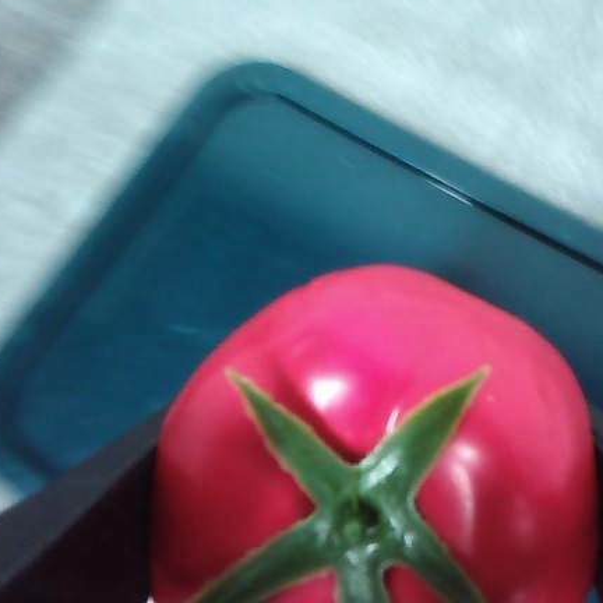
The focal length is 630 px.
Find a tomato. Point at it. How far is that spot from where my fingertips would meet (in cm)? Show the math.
Where the fingertips would meet: at (374, 417), depth: about 12.3 cm
Tomato: at (351, 464), depth: about 7.2 cm
Forward = object depth - fingertip depth = 7.2 - 12.3 = -5.1 cm
Right of the fingertips: about -0.3 cm
Down from the fingertips: about -0.7 cm
Distance = sqrt(forward^2 + right^2 + down^2) = sqrt((-5.1)^2 + (-0.3)^2 + (-0.7)^2) = 5.2 cm
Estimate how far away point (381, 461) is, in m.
0.07
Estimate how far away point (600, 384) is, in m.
0.19
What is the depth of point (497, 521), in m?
0.07
